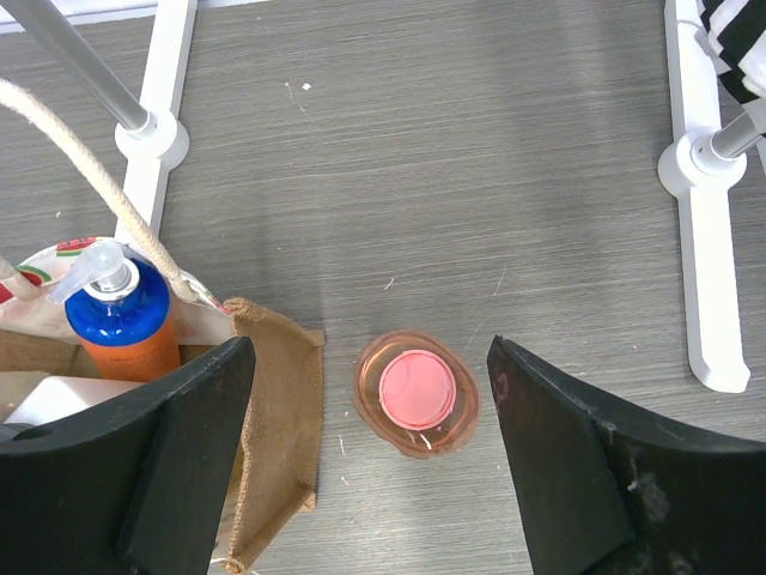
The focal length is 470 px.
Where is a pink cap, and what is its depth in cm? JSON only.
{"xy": [419, 388], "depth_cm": 20.7}
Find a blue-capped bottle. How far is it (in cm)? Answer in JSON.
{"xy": [115, 296], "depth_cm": 25.5}
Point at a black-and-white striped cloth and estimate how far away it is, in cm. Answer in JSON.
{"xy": [735, 23], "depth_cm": 22.0}
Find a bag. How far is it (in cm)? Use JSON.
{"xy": [272, 484], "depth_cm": 26.9}
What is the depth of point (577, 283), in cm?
38.7
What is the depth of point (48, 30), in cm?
29.1
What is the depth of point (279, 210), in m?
0.420
